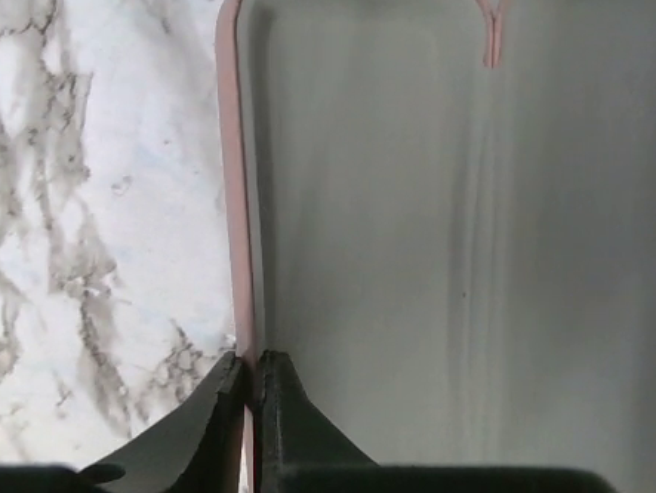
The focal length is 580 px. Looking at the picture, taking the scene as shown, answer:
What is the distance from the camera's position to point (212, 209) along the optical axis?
256 millimetres

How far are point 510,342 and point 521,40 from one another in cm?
9.4

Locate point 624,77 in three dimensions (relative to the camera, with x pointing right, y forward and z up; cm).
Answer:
(7.7, 16.1, 4.4)

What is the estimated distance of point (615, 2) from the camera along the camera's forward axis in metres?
0.16

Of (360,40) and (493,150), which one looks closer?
(360,40)

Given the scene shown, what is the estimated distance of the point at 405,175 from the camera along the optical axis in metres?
0.18

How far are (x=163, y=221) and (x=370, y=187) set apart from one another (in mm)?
124

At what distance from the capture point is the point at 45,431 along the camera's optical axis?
335mm

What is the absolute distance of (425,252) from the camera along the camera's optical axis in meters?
0.19

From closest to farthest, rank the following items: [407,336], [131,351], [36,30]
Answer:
[407,336] < [36,30] < [131,351]

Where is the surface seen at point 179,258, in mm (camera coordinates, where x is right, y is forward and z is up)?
(-70, 269, -6)

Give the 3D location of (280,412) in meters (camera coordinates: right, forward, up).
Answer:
(-0.008, 0.098, -0.029)

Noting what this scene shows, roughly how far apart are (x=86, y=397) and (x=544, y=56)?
11.06 inches

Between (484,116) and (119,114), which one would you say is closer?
(484,116)

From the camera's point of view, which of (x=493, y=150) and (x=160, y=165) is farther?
(x=160, y=165)

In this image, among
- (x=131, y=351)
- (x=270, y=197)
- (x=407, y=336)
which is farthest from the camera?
(x=131, y=351)

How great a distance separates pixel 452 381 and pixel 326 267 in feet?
0.20

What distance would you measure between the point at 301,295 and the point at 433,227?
0.158ft

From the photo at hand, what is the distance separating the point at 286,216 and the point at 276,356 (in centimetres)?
4.5

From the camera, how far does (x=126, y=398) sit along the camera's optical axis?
0.31 meters

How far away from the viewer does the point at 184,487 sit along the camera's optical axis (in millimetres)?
63

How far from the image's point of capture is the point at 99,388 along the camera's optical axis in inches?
12.23

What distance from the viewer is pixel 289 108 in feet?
0.53
